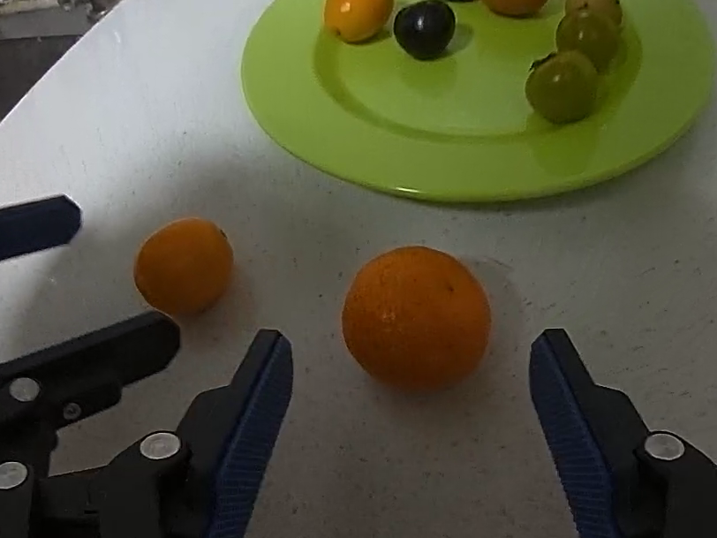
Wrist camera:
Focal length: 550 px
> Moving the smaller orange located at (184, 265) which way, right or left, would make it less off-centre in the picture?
right
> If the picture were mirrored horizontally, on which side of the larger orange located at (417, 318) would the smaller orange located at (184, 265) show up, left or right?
right
